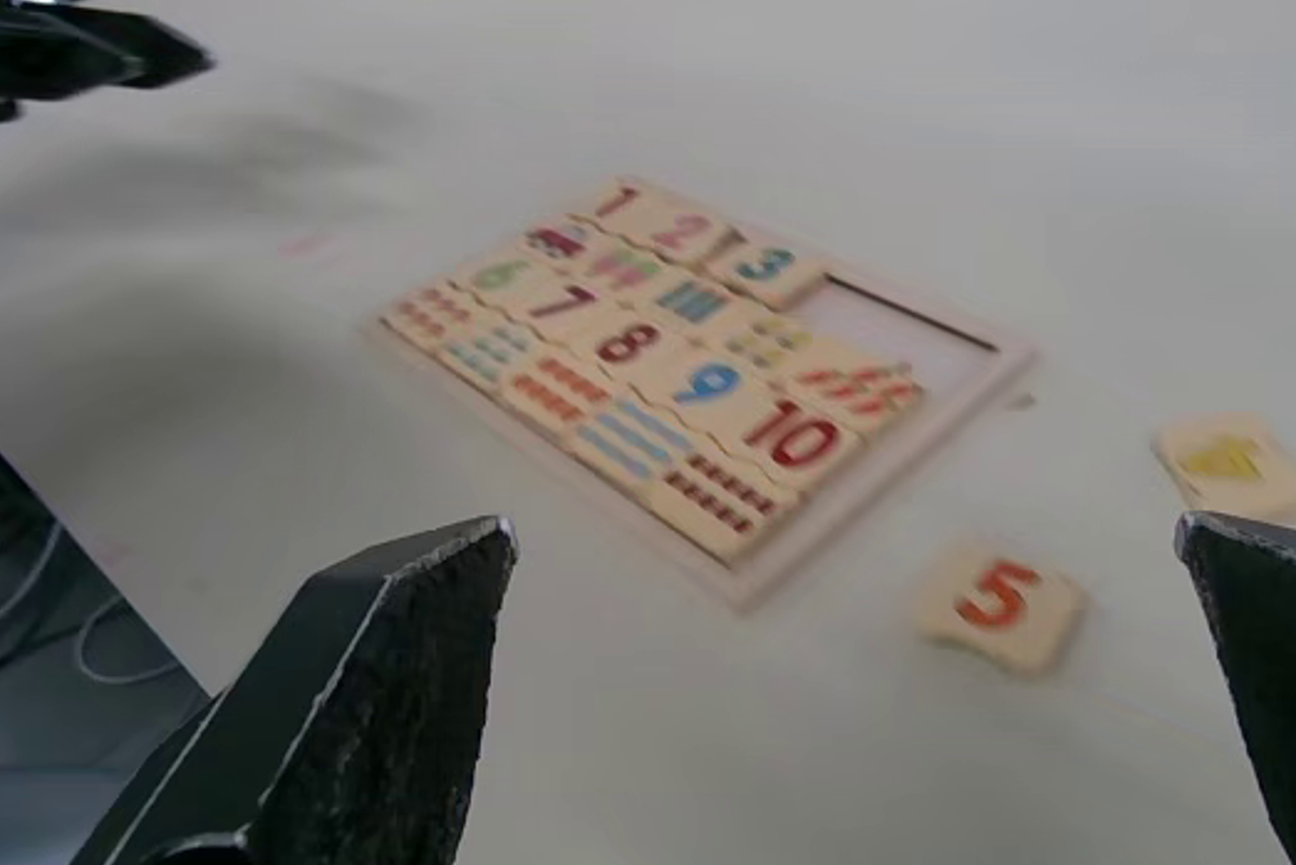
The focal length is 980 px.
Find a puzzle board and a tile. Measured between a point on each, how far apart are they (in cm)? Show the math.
Puzzle board: at (712, 377), depth ≈ 30.0 cm
Tile: at (1004, 608), depth ≈ 22.9 cm
Offset in the image plane ≈ 9.5 cm
Depth offset = 30.0 - 22.9 = 7.1 cm
Straight-line distance = √(offset in the image plane² + depth offset²) = √(9.5² + 7.1²) = 11.9 cm
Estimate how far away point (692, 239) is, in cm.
35.8
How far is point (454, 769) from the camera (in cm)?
8.5
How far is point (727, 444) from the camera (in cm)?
27.8
